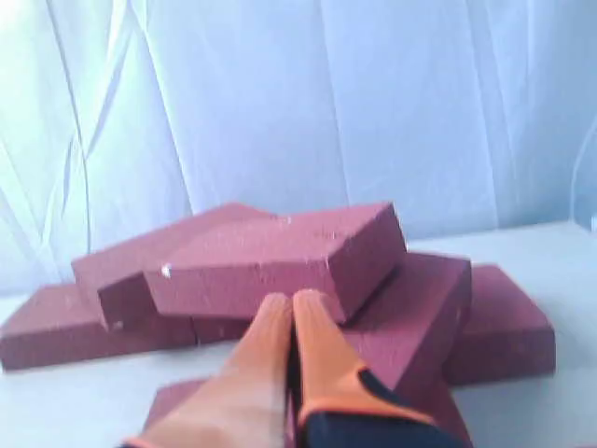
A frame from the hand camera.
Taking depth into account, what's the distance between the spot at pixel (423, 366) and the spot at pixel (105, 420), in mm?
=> 313 mm
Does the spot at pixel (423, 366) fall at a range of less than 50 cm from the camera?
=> Yes
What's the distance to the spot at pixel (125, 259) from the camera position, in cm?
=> 53.8 cm
